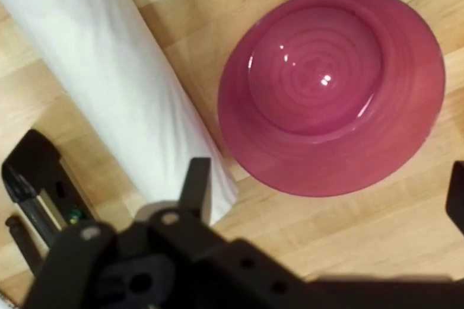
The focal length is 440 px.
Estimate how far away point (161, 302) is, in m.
0.114
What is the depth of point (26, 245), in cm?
31.0
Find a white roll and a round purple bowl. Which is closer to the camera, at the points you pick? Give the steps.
White roll: pixel (96, 54), depth ≈ 20.5 cm
Round purple bowl: pixel (329, 90), depth ≈ 26.7 cm
Comparison: 20.5 < 26.7
Closer: white roll
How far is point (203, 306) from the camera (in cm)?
9.5
